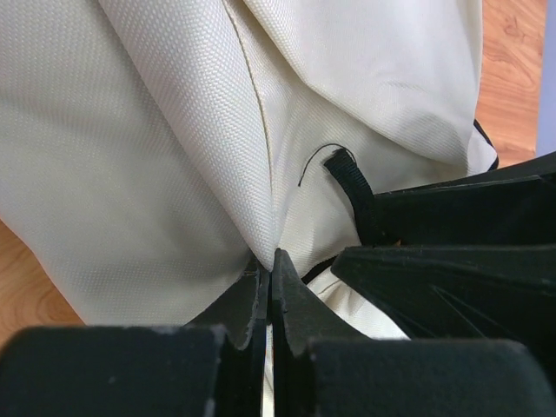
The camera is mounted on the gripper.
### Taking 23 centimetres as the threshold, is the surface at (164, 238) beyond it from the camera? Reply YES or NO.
NO

